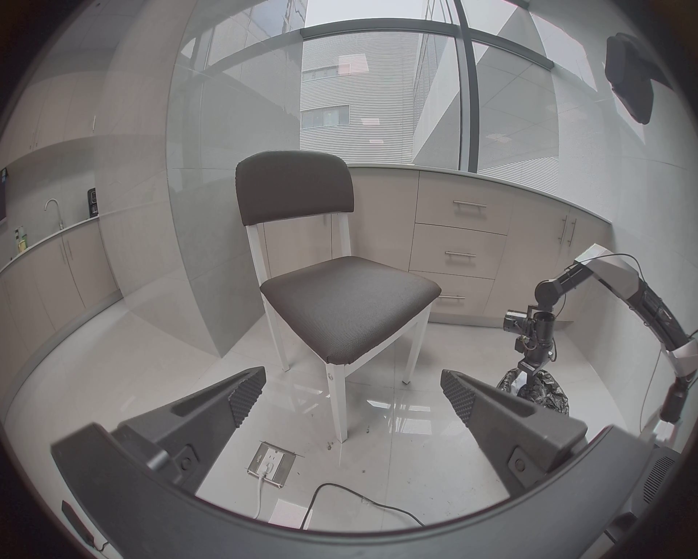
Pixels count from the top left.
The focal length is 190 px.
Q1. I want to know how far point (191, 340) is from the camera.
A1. 0.755 metres

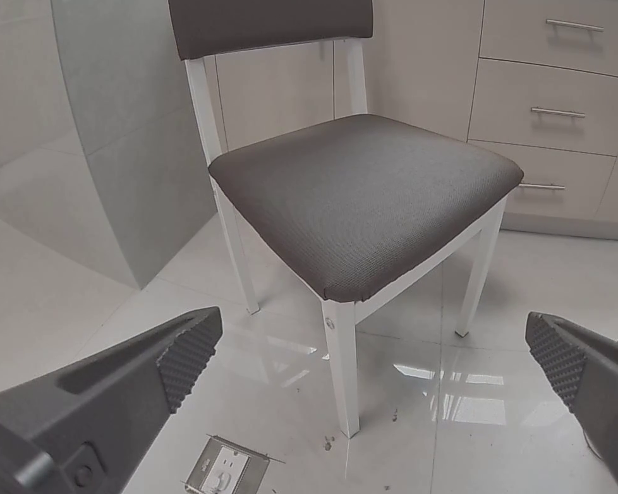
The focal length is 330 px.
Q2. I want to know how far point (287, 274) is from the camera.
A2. 0.939 metres

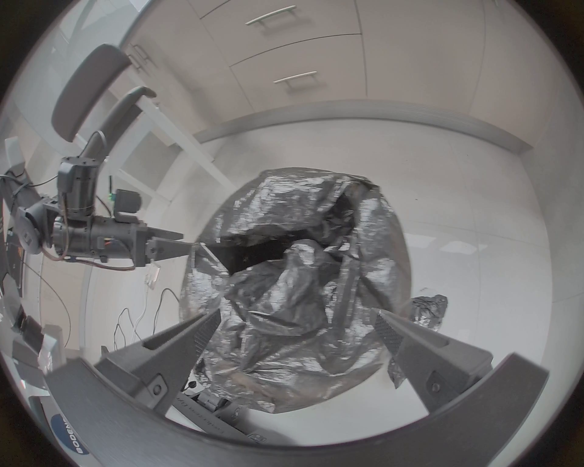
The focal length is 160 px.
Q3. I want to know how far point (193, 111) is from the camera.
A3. 0.586 metres

